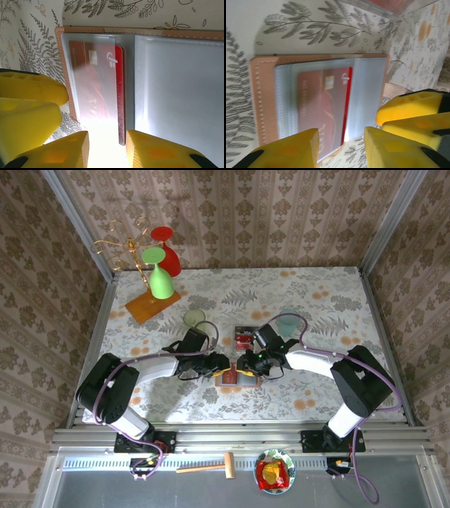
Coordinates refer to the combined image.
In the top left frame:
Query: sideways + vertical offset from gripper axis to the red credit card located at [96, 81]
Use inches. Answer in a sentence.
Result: You'd go 0.3 inches to the left and 0.5 inches up.
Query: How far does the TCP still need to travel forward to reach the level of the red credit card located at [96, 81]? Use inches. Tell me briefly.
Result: 1.8 inches or so.
